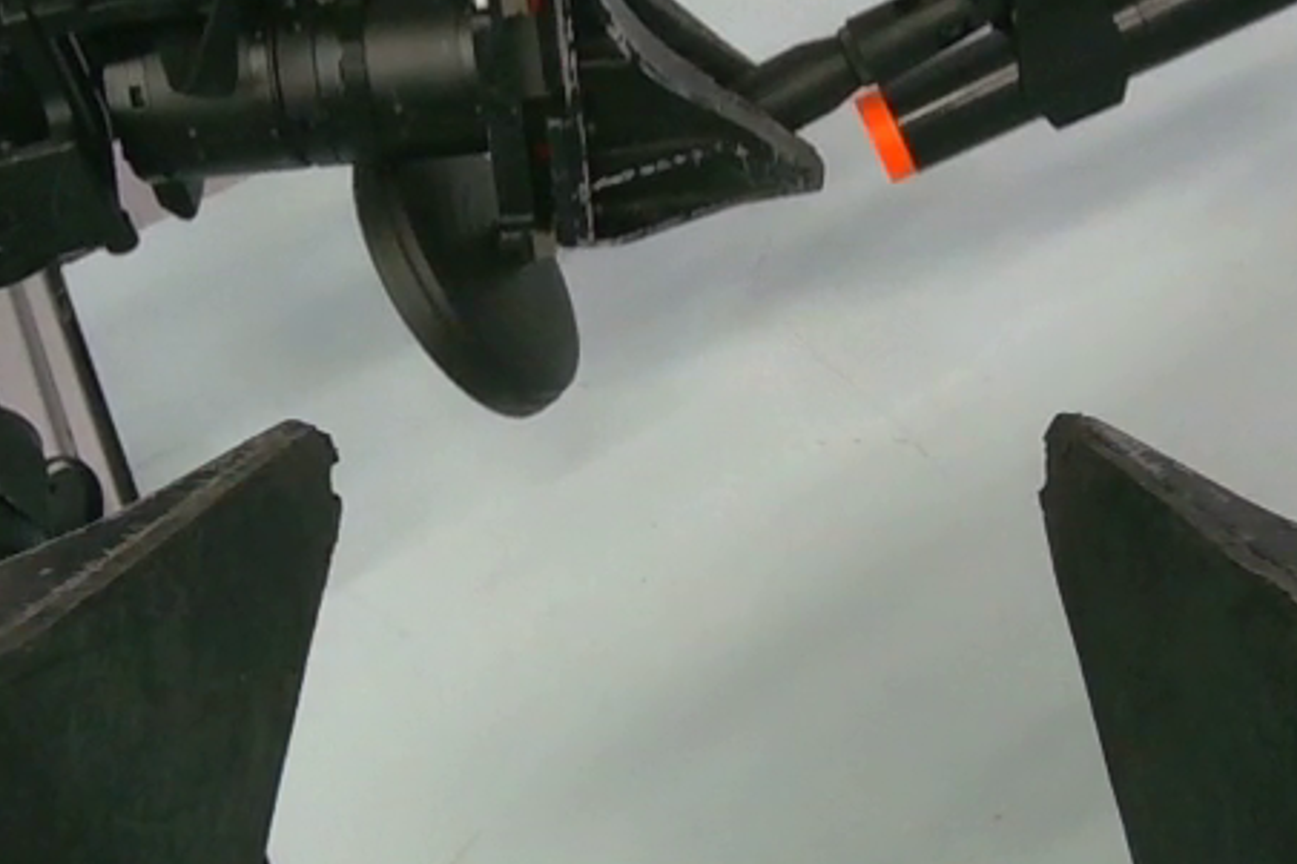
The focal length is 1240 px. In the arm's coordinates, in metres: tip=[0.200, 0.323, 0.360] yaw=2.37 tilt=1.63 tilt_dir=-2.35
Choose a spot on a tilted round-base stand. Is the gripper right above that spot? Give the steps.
Tilted round-base stand: pixel (469, 297)
Going straight down, the gripper lands: below the image
Offset right in the image ~ -0.087 m
Offset up in the image ~ 0.167 m
Image right, in the arm's axes = (cos(yaw), sin(yaw)) = (cos(2.37), sin(2.37)) = (-0.717, 0.697)
Image up, in the arm's axes = (-sin(yaw), cos(yaw)) = (-0.697, -0.717)
Move = offset right * image right + offset up * image up = -0.087 * (-0.717, 0.697) + 0.167 * (-0.697, -0.717) = (-0.054, -0.180) m
Goal = tip + move = (0.200, 0.323) + (-0.054, -0.180) = (0.146, 0.143) m
Distance to move = sqrt((-0.054)**2 + (-0.180)**2) = 0.188 m
Lined up (within 0.02 m)? 0.188 >= 0.02, so no
